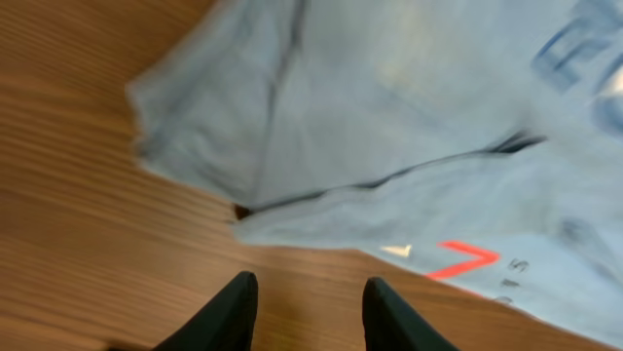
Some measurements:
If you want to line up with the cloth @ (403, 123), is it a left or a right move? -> Right, I think.
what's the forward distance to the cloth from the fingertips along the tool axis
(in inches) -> The cloth: 4.1in.
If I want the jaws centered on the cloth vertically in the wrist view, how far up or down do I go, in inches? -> Go 0.8in up.
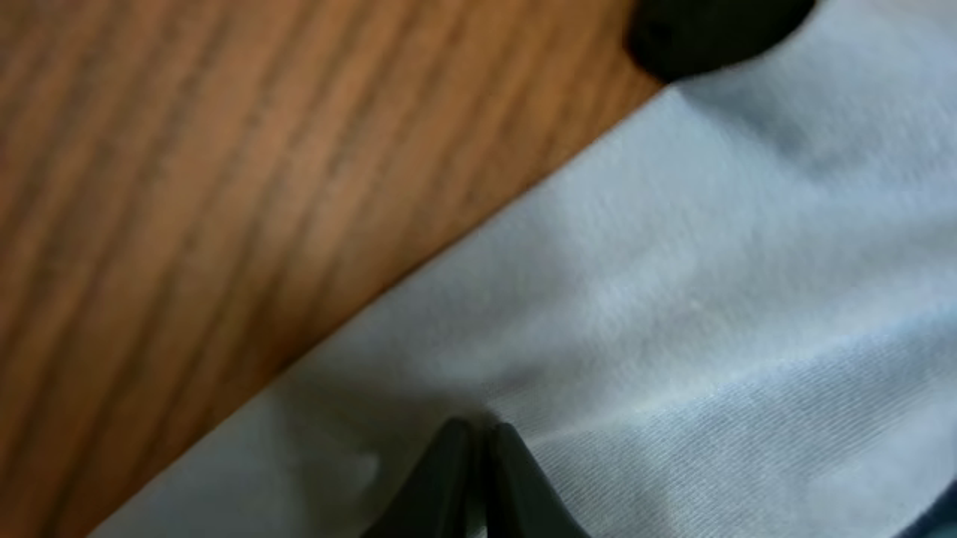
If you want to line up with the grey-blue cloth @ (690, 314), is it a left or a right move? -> Right, I think.
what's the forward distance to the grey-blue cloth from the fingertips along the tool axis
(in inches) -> The grey-blue cloth: 0.8in.
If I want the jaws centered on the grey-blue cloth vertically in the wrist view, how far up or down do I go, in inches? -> Go 0.7in up.
